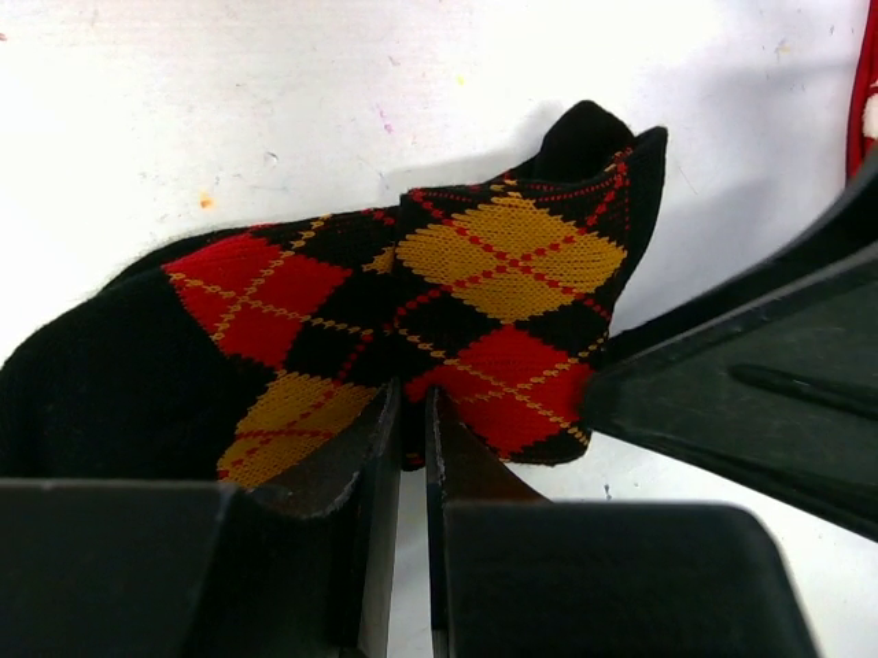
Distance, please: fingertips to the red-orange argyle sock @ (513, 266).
46 millimetres
